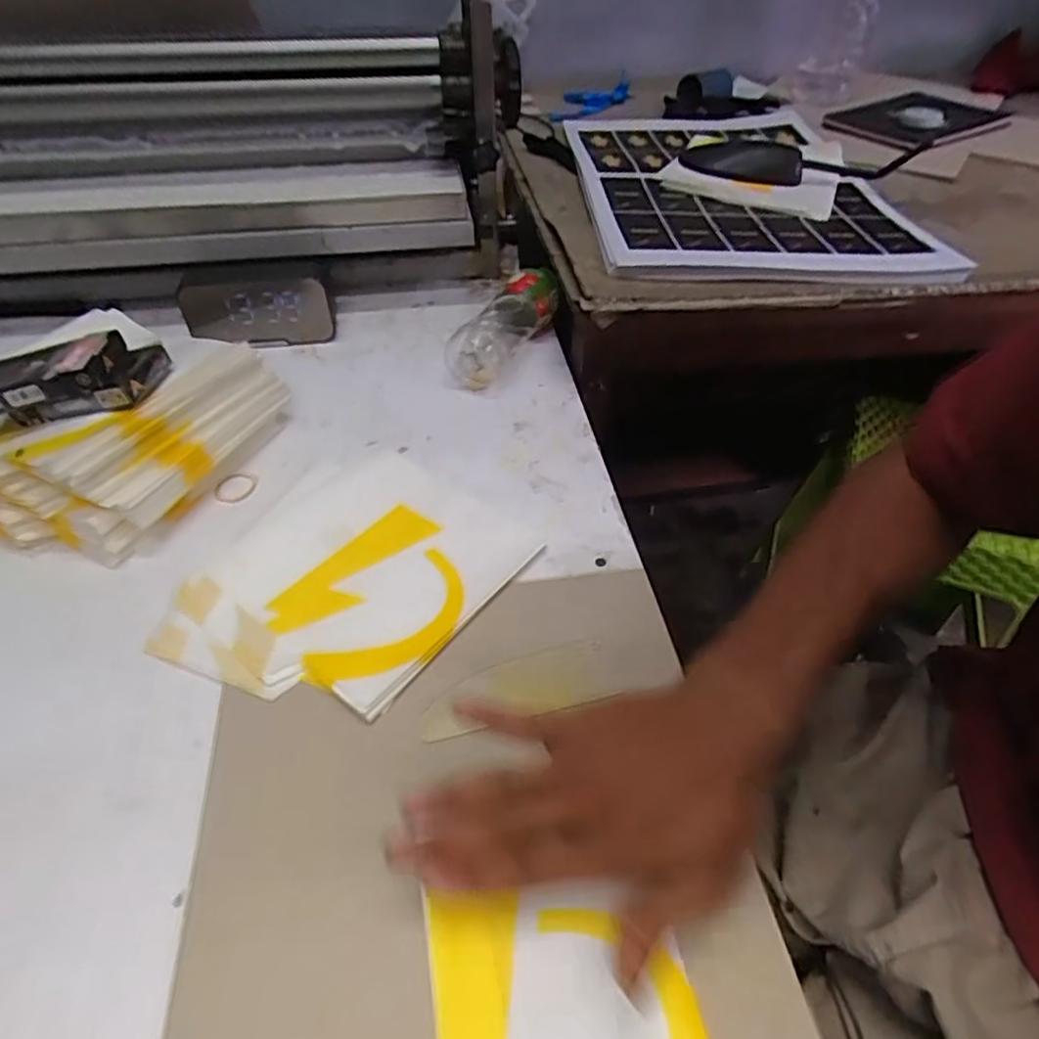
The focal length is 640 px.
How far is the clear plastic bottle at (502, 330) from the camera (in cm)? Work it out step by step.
Edges: (553, 275), (452, 378)
True size ≈ 14.0 cm
Size in pixels = √((553 - 452)² + (378 - 275)²) = 144 px
Distance from the camera = focal length · true size / size in pixels = 640 · 14.0 / 144 = 62.2 cm
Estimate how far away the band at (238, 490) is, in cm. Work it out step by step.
Edges: (214, 496), (257, 480)
True size ≈ 3.5 cm
Size in pixels = √((257 - 214)² + (496 - 480)²) = 46 px
Distance from the camera = focal length · true size / size in pixels = 640 · 3.5 / 46 = 48.7 cm
